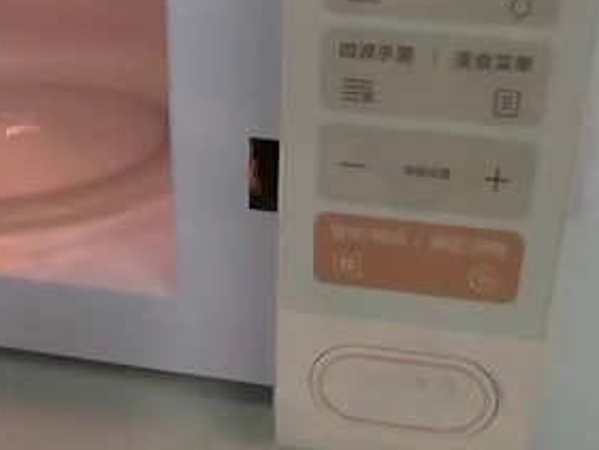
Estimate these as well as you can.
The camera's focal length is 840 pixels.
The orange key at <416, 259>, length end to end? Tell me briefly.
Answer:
In real life, the orange key at <416, 259> is about 2.3 inches long.
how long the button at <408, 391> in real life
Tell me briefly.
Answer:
From one end to the other, the button at <408, 391> is roughly 2.3 inches.
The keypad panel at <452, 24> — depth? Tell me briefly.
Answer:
In camera coordinates, the keypad panel at <452, 24> has a depth of 8.3 inches.
